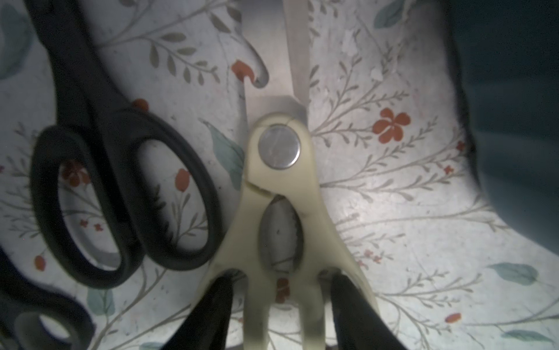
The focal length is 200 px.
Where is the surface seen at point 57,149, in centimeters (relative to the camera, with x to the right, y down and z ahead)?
(-8.4, -0.9, 7.4)

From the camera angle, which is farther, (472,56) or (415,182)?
(415,182)

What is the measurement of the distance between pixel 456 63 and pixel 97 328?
201mm

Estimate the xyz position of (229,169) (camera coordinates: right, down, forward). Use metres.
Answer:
(-0.021, -0.002, 0.084)

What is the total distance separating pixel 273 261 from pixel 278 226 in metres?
0.017

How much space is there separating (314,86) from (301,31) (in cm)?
1.8

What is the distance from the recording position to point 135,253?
0.281 feet

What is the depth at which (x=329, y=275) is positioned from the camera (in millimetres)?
81

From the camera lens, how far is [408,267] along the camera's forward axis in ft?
0.306

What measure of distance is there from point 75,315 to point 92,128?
89mm

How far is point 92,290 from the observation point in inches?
3.82

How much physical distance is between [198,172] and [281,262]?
0.054 meters

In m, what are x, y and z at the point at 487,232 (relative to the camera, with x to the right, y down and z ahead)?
(0.095, 0.025, 0.089)

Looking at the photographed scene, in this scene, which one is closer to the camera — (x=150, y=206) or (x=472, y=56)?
(x=472, y=56)

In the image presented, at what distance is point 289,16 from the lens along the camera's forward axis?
7.1 centimetres

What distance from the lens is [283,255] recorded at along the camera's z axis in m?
0.092

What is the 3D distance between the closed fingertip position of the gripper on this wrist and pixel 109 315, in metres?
0.089

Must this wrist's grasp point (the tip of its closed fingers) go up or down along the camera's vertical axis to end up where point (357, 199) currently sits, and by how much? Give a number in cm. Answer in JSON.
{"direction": "up", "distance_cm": 4.0}

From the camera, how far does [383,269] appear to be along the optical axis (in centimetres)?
9.4

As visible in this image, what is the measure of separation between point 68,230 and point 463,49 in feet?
0.554

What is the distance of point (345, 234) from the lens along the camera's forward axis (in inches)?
3.54

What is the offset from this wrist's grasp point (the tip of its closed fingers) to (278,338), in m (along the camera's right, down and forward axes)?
(0.000, 0.030, 0.007)

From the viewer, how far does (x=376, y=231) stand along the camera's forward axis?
90mm

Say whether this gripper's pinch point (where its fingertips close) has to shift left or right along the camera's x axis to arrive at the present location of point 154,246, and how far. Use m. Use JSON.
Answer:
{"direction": "left", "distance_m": 0.053}
